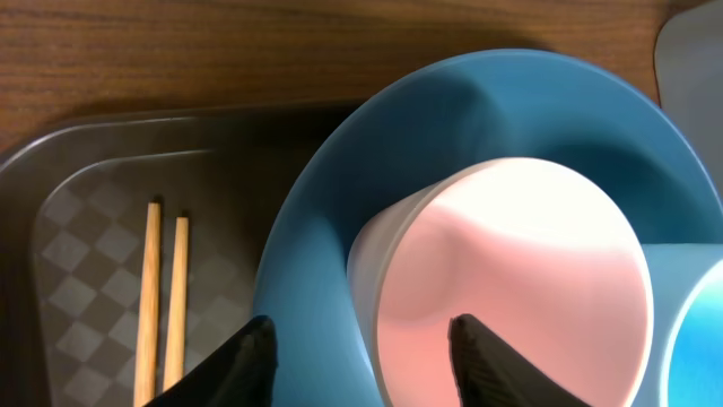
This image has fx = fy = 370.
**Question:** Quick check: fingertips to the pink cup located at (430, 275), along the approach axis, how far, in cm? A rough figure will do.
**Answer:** 6 cm

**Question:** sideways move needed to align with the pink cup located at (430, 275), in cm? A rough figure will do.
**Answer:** right 3 cm

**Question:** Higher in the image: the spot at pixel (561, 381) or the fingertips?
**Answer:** the fingertips

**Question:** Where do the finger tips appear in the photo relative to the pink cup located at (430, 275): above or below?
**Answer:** below

